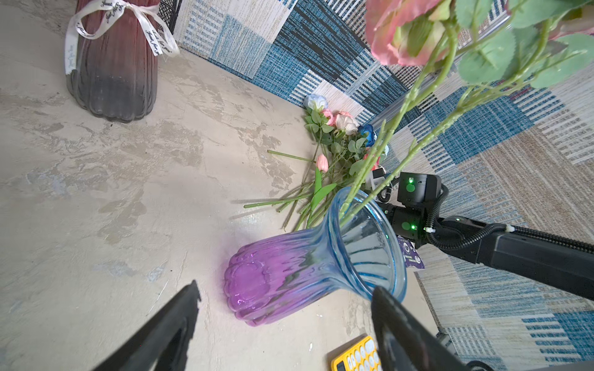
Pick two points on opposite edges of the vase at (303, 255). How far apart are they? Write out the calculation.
Real span ≈ 22.2 cm
Edges: (226, 269), (397, 240)
Span in the image = √((397 - 226)² + (269 - 240)²) = 173 px
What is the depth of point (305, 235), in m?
0.226
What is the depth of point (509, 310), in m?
0.548
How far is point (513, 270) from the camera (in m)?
0.309
